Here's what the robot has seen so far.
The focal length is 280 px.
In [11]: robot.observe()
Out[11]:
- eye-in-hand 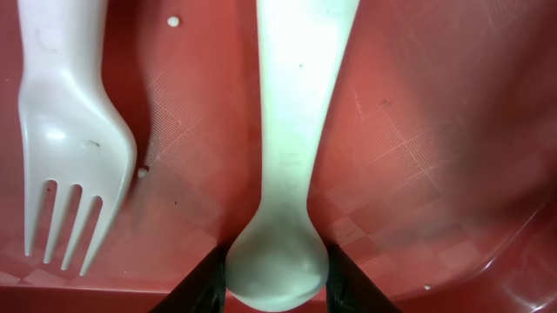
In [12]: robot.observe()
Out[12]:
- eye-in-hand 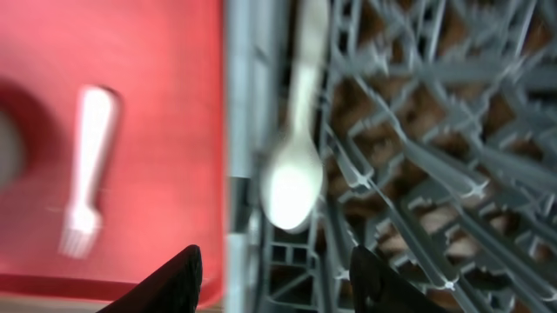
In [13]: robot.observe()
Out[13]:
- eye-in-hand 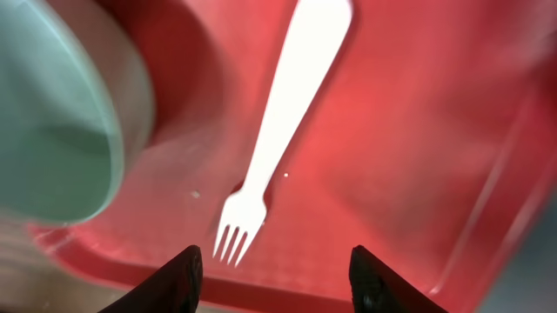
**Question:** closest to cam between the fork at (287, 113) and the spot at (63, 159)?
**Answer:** fork at (287, 113)

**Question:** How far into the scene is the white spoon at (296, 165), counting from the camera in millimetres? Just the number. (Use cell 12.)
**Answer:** 168

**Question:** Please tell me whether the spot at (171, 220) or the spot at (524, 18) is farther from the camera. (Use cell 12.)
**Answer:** spot at (171, 220)

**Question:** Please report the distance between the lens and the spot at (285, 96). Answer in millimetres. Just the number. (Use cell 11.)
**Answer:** 61

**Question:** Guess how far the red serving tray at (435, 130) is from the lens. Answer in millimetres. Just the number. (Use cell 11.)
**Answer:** 67

